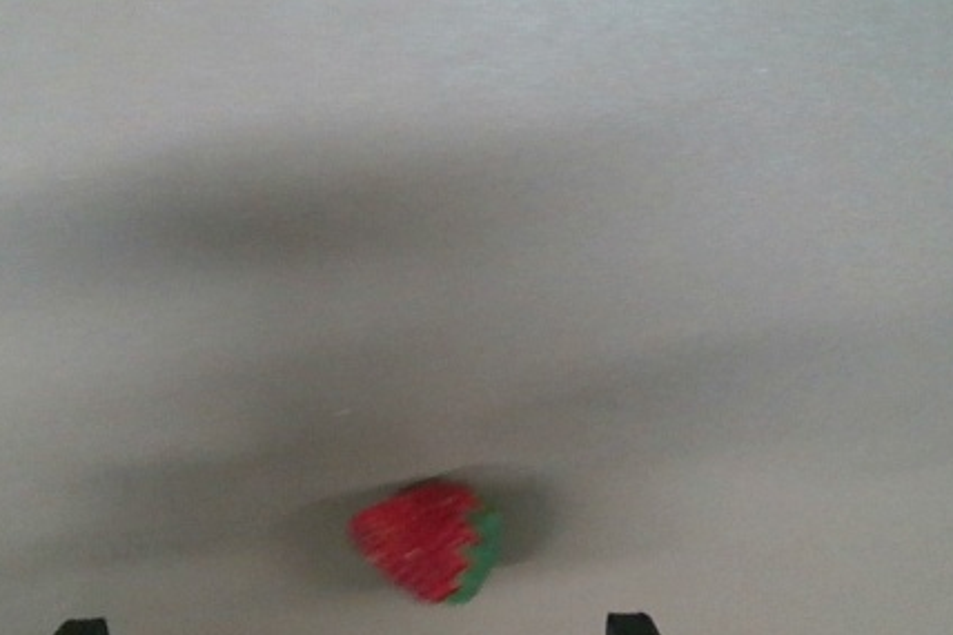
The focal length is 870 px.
depth from camera for the strawberry seen at column 435, row 531
A) 0.223m
B) 0.107m
A

Width of the strawberry seen at column 435, row 531 please.
A) 0.063m
B) 0.124m
C) 0.016m
D) 0.032m
D

